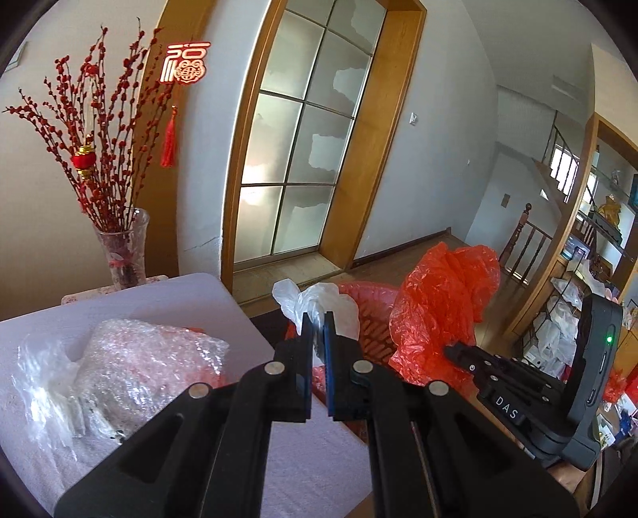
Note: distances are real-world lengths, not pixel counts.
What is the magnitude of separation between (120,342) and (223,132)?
0.764 meters

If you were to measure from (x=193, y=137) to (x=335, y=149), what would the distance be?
1068mm

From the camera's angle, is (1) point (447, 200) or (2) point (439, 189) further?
(1) point (447, 200)

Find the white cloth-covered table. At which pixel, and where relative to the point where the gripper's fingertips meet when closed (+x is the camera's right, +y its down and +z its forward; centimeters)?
(168, 299), offset (-21.7, 2.2, 17.7)

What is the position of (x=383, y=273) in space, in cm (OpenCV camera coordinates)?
(54.2, 10.5, 196.4)

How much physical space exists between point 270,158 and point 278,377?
4.371ft

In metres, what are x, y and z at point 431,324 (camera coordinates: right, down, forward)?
(0.098, 0.054, 0.190)

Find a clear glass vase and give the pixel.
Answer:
(124, 251)

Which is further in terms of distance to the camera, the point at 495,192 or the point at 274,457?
the point at 495,192

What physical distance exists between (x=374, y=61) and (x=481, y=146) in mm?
2723

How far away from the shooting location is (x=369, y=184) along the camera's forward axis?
1516mm

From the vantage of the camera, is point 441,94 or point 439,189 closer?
point 441,94

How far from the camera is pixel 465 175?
2867mm

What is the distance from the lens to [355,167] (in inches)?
61.20

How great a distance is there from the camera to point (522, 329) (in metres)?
1.397

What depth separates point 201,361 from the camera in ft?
0.623

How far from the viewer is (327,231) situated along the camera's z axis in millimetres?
1859

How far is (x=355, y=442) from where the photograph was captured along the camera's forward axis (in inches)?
7.96

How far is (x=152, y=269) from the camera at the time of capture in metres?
0.774
